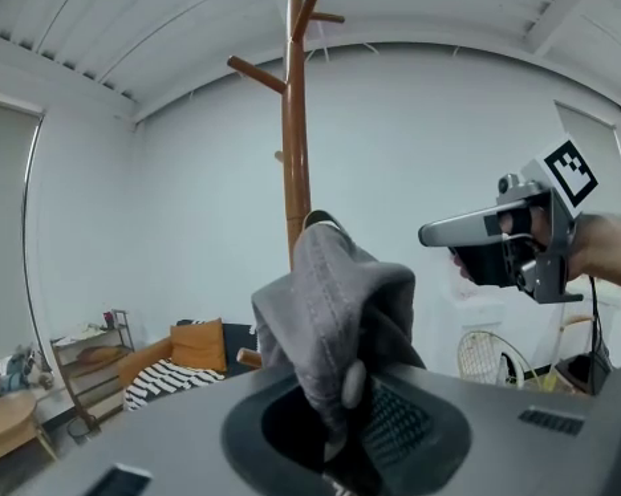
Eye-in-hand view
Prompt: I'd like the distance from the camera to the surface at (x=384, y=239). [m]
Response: Roughly 1.178 meters from the viewpoint.

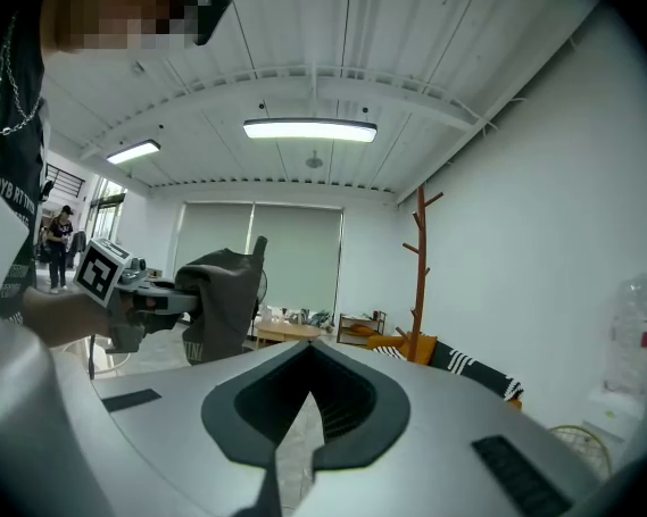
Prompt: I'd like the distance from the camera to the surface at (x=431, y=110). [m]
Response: Roughly 1.034 meters from the viewpoint.

